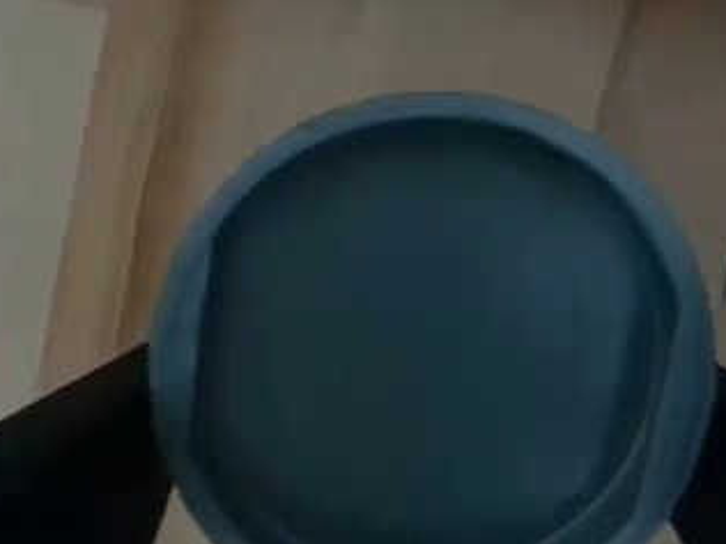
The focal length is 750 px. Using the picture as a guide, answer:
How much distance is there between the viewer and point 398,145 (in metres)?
0.088

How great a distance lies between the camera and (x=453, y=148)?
0.088 metres

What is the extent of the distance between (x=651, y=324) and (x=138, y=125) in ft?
0.322

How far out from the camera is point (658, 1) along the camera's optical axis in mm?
135

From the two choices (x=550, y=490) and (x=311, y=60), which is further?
(x=311, y=60)

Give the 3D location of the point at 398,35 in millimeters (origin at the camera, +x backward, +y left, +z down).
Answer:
(-137, -7, -44)

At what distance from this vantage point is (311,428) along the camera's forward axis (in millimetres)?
92

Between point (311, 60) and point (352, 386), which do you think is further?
point (311, 60)

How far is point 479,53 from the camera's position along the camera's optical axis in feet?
0.449

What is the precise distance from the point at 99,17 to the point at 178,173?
3.2 cm

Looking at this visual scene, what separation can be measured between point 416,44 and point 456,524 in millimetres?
86

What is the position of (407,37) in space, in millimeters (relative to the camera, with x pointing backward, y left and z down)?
(-137, -8, -43)

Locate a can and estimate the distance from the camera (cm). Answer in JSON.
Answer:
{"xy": [435, 361], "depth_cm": 9.1}

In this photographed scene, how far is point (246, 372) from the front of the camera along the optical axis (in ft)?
0.298

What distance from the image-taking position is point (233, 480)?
0.091m

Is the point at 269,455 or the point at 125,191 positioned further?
the point at 125,191

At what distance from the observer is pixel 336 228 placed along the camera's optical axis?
0.090 meters

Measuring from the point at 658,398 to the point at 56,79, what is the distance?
0.118 m
